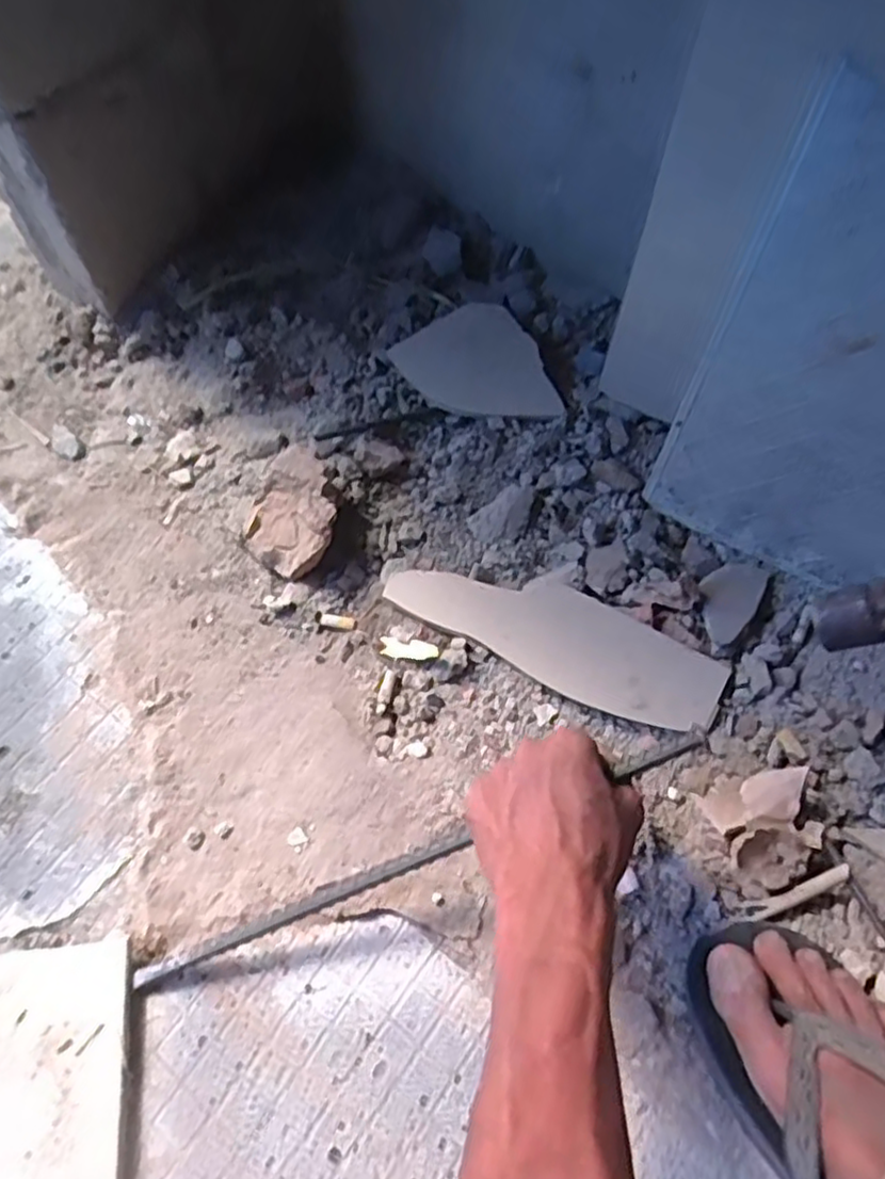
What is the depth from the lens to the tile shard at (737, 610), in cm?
61.9
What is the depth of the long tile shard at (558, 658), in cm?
59.7
